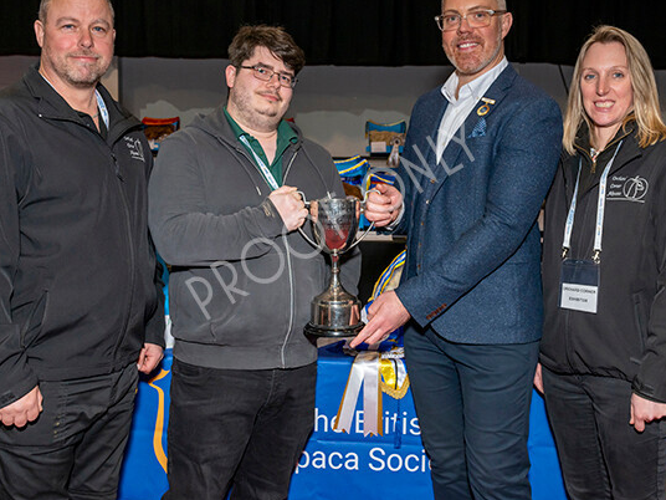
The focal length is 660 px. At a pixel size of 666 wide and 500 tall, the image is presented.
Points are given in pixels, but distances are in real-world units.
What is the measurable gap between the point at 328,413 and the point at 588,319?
972mm

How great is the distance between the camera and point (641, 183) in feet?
5.49

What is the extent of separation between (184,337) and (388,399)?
2.63ft

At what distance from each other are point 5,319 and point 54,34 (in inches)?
29.5

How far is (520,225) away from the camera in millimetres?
1710

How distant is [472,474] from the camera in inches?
71.3

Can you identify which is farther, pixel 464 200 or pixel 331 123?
pixel 331 123

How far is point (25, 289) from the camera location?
1623mm

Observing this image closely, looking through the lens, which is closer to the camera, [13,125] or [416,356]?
[13,125]

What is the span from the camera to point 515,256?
178 cm

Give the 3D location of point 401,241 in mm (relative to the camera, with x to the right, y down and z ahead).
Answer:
(406, -49, 3875)

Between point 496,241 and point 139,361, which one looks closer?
point 496,241

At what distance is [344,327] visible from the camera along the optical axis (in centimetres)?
170

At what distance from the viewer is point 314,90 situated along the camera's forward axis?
8.41 metres

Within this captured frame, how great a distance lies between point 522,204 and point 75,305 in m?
1.16

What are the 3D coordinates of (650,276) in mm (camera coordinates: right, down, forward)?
(808, 67, 1677)

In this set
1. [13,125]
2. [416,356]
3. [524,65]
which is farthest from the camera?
[524,65]

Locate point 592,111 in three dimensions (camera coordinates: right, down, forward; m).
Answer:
(0.72, -0.38, 1.81)

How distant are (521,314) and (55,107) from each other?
1.32m

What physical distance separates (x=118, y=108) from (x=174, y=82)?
6867mm

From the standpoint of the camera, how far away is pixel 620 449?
5.58 ft

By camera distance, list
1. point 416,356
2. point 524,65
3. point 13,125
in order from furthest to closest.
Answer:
point 524,65 > point 416,356 > point 13,125

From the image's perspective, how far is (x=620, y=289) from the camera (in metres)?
1.69
